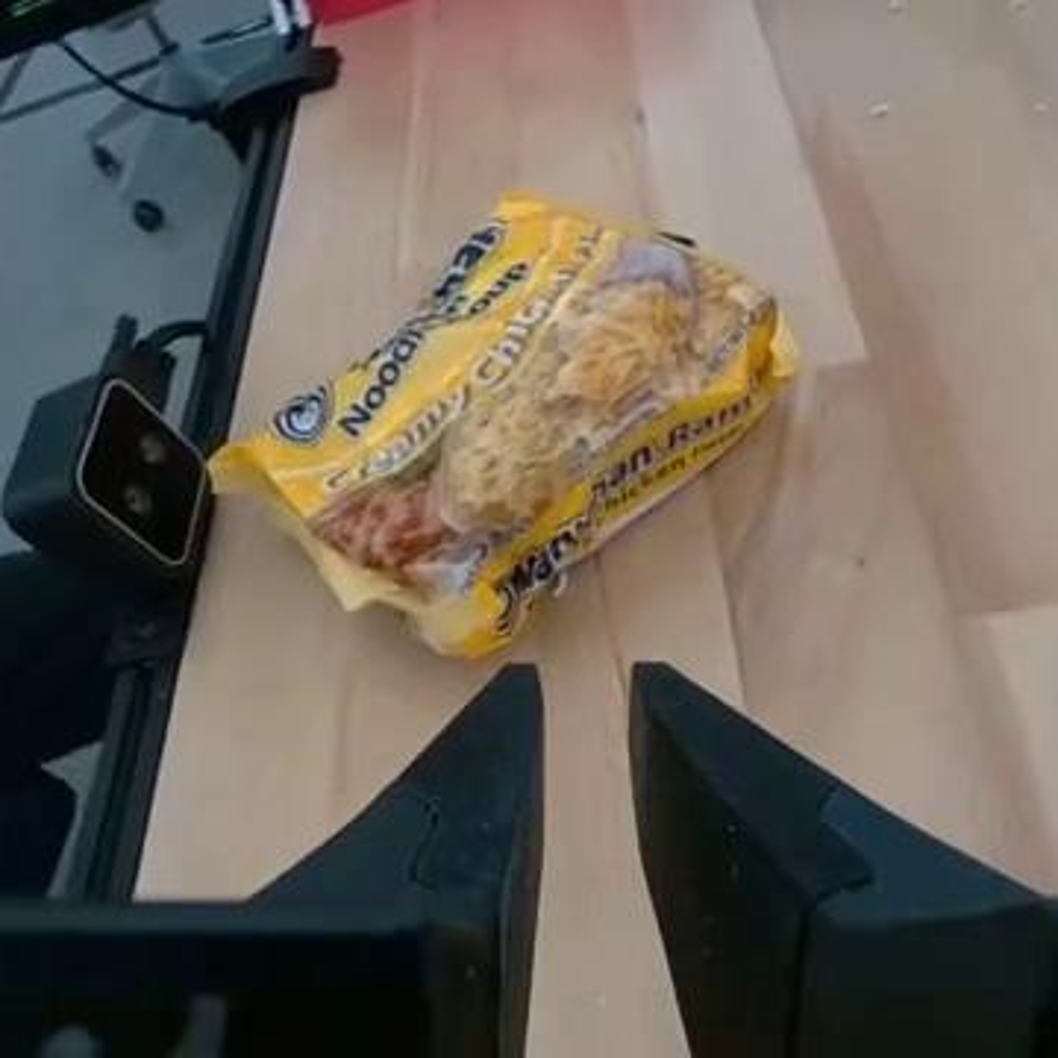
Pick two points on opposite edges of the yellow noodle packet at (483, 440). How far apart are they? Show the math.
Real span ≈ 12.3 cm
Edge pixels: (328, 580), (698, 249)
Apparent span = √((698 - 328)² + (580 - 249)²) = 496 px
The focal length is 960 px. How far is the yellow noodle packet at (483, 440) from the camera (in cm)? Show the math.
Depth = focal length × real span / apparent span = 960 × 12.3 / 496 = 23.8 cm
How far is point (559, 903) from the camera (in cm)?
19.5
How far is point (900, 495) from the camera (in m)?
0.222
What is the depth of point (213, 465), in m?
0.267
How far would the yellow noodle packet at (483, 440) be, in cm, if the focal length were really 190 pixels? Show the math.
Depth = focal length × real span / apparent span = 190 × 12.3 / 496 = 4.7 cm
